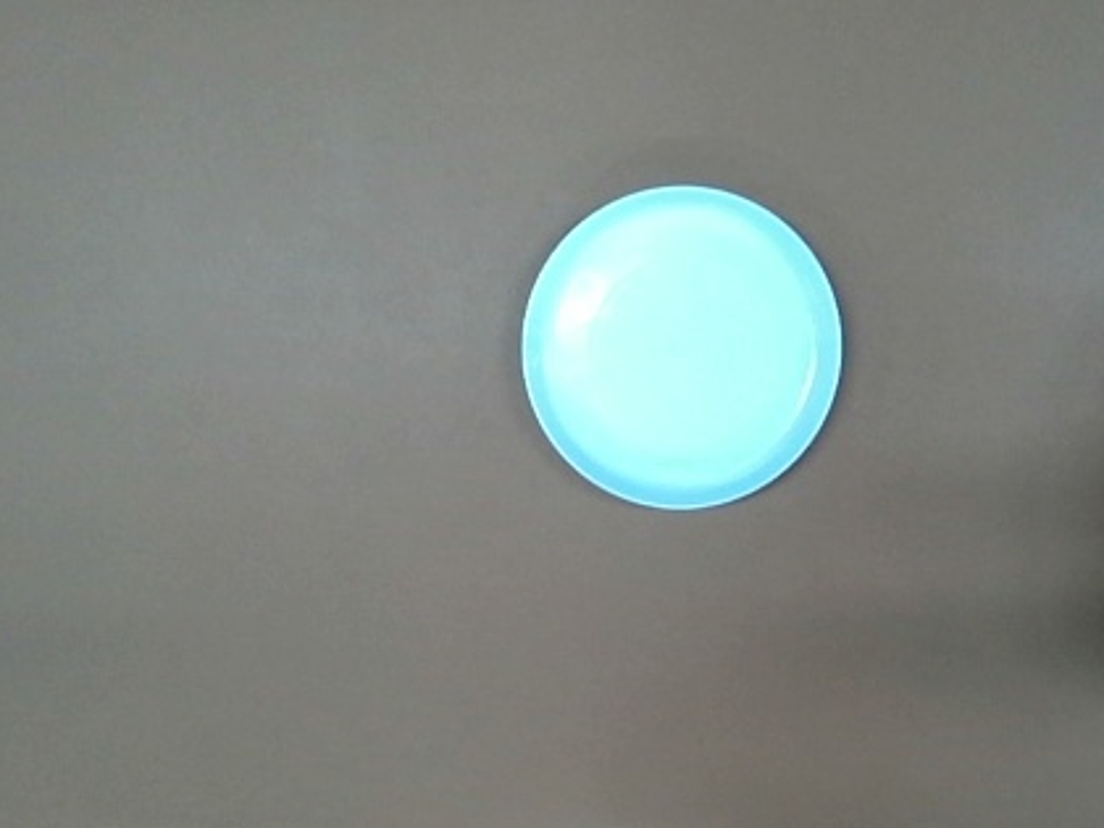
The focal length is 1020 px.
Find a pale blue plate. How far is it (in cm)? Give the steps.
Position in the image: (682, 332)
Endpoints: (682, 187), (682, 508)
Apparent size = 508 - 187 = 321 px
Physical size: about 18.6 cm
Distance = focal length * physical size / apparent size = 1020 * 18.6 / 321 = 59.1 cm
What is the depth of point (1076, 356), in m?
0.600
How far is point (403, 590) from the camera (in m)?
0.640
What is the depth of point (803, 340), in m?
0.597
